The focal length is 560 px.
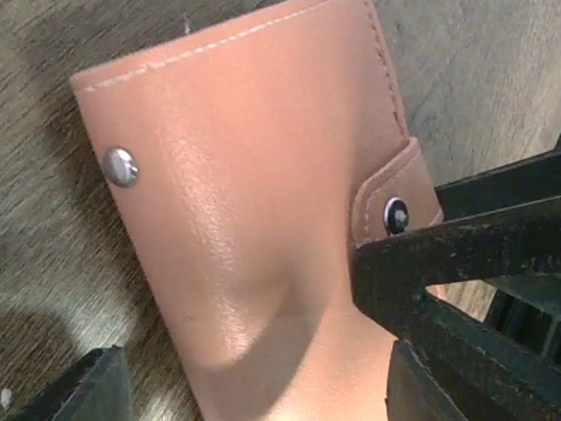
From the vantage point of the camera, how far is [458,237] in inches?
4.08

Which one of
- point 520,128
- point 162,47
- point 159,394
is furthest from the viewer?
point 520,128

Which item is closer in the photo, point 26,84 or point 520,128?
point 26,84

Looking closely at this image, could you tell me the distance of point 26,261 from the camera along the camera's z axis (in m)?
0.09

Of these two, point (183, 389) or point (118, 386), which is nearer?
point (118, 386)

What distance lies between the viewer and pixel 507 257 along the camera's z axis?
0.10 m

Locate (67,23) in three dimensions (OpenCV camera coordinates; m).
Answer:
(-0.039, -0.034, 0.097)

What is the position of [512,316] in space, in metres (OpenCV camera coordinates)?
(0.086, 0.039, 0.212)

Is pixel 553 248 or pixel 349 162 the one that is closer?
pixel 553 248

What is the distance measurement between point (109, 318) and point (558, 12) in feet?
0.77

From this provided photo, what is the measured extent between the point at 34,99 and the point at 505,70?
0.575ft

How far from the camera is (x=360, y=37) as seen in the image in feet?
0.42

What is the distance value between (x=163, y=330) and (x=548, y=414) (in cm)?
7.2

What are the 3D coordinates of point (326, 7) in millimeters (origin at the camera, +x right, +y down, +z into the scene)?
(10, -44, 118)

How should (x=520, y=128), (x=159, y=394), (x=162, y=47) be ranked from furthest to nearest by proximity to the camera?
1. (x=520, y=128)
2. (x=159, y=394)
3. (x=162, y=47)

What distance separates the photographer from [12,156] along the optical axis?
9.1 centimetres

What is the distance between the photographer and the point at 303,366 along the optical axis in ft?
0.38

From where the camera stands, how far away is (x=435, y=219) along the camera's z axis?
0.475 ft

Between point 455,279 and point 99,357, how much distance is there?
6.5cm

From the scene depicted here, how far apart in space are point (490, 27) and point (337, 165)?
0.395ft

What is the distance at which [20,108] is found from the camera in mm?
92

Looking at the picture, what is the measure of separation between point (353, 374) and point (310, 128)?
55 millimetres

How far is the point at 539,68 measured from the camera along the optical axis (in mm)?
229
